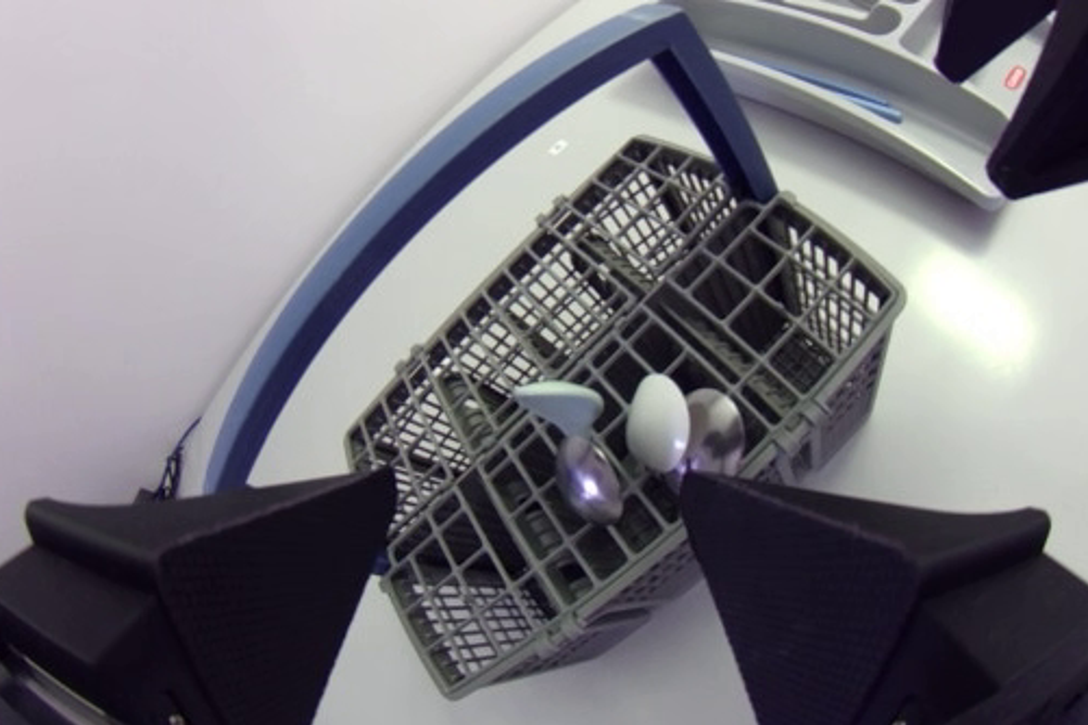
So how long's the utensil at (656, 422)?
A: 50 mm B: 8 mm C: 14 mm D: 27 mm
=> D
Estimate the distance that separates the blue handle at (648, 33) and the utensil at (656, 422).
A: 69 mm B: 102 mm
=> B
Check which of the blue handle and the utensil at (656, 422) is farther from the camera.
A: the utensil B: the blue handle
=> A
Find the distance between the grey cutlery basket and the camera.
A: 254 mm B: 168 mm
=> B
